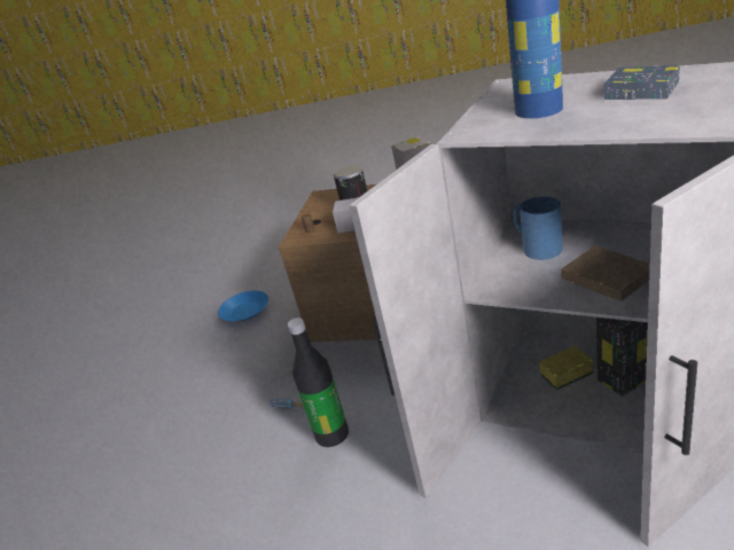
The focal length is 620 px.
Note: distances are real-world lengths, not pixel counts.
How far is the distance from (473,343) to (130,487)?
2.598ft

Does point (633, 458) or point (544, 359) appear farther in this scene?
point (544, 359)

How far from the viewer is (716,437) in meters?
0.98

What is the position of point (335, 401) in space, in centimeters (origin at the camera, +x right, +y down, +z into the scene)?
(-6.4, 25.8, 126.6)

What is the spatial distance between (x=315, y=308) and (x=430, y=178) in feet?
2.25

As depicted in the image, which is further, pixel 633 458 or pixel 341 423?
pixel 341 423

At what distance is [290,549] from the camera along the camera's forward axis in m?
1.11

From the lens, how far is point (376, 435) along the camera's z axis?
1.31 m

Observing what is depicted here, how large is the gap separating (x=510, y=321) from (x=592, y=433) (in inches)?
12.41

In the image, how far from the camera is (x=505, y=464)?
1.18 metres

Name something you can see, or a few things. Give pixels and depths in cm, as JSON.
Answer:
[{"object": "plate", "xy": [243, 306], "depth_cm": 185.5}, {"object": "mug", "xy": [540, 227], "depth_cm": 114.7}, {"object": "box", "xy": [622, 353], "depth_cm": 119.3}]

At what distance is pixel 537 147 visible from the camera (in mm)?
1236

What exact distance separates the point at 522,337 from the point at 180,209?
171.3 centimetres

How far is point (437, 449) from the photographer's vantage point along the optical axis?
114.8cm

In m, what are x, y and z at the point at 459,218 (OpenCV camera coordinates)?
(0.159, -0.098, 1.068)

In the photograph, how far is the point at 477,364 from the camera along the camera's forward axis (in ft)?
4.00

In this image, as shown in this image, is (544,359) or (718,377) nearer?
(718,377)

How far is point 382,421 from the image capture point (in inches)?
52.74
